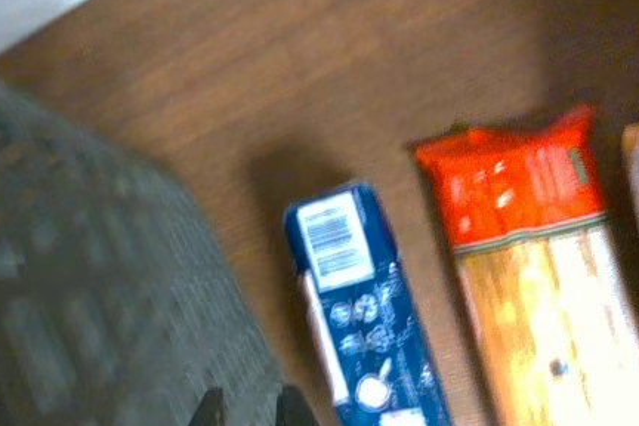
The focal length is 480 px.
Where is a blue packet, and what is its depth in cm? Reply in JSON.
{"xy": [372, 345], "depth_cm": 25.5}
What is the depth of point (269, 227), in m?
0.347
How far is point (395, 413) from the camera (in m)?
0.254
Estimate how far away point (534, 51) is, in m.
0.297
